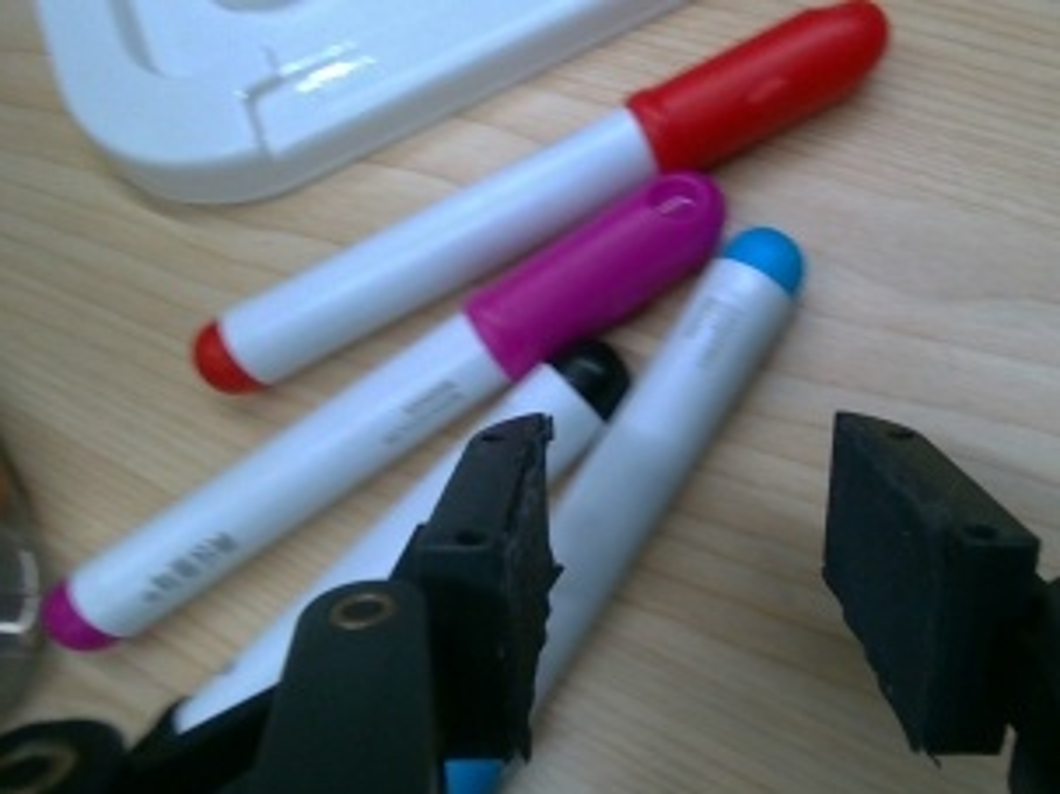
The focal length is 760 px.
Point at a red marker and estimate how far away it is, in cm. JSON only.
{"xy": [690, 120], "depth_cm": 13.0}
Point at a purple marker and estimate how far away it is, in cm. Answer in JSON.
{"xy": [585, 281], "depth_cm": 12.7}
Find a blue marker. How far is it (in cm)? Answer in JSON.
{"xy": [725, 330], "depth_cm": 12.1}
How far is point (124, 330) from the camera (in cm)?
15.6
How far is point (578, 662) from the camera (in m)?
0.126
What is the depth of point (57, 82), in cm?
15.8
